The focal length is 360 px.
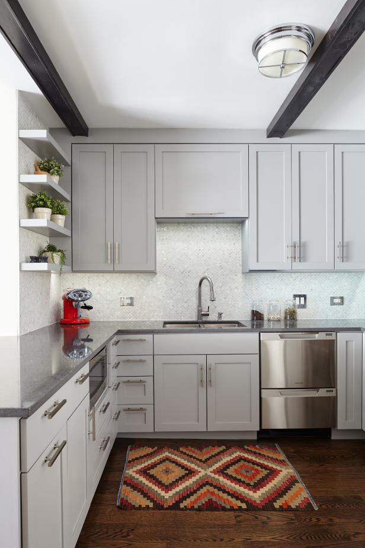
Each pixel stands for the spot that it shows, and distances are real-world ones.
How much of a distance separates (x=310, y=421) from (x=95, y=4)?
295cm

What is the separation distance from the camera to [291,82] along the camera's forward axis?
2285 mm

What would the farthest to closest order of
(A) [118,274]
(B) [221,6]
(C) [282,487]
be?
(A) [118,274] → (C) [282,487] → (B) [221,6]

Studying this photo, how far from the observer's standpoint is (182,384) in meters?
2.77

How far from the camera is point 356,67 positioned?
2.10 m

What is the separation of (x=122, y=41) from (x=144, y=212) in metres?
1.30

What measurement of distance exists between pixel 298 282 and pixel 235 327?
0.85 m

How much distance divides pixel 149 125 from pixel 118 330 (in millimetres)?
1645

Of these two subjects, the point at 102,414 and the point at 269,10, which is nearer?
the point at 269,10

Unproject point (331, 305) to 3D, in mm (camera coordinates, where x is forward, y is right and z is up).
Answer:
(3318, 1364, -290)

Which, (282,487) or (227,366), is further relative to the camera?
(227,366)

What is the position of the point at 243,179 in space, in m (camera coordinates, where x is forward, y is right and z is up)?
(2.99, 0.50, 0.78)

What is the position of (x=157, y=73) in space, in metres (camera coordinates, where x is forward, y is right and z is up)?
(2.17, -0.15, 1.20)

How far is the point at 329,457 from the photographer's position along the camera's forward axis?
2568 millimetres

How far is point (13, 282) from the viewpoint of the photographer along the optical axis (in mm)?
2299

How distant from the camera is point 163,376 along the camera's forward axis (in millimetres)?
2771

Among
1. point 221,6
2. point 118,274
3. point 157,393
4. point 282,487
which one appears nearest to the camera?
point 221,6

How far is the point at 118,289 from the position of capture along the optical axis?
128 inches

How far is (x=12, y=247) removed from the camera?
230 centimetres

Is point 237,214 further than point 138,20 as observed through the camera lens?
Yes

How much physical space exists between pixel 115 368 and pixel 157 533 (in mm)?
1131

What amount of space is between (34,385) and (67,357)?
1.46 ft

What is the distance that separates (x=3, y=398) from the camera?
1099 mm
